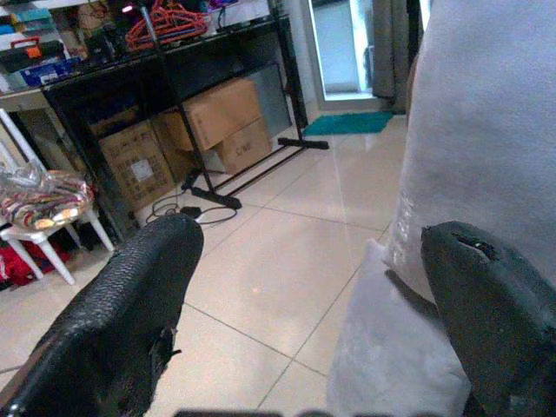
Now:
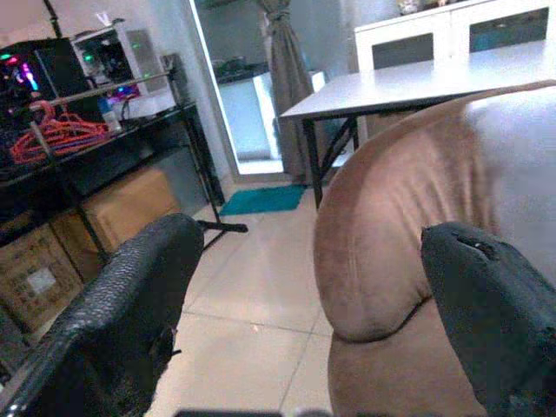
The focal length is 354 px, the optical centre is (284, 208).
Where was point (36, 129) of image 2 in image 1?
[146, 15]
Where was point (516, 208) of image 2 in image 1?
out of view
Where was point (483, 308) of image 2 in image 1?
on the gripper
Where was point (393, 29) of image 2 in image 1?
out of view
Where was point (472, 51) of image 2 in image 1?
out of view
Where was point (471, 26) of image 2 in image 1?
out of view
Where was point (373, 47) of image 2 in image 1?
out of view
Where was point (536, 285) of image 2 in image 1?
on the gripper
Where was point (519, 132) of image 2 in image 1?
out of view
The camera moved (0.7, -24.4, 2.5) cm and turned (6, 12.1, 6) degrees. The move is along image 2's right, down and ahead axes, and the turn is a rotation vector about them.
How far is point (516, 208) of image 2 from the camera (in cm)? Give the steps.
Same point in image 1: out of view, so can't triangulate
Depth: about 69.6 cm
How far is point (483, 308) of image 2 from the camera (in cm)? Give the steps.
Same point in image 1: it moves with the camera, so can't triangulate
Depth: about 7.4 cm
